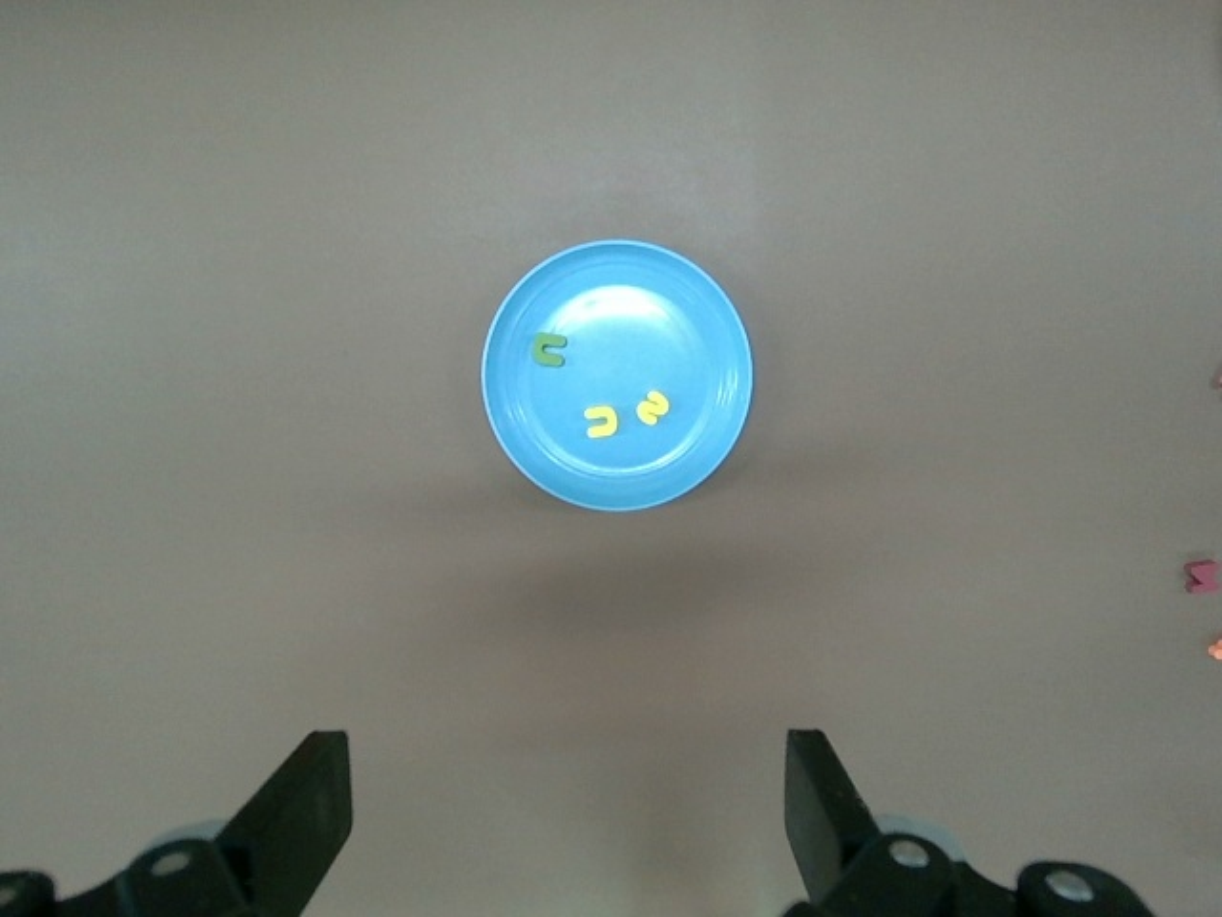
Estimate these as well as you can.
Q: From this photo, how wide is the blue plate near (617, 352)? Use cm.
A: About 19.4 cm.
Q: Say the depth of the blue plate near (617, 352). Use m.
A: That's 0.551 m.
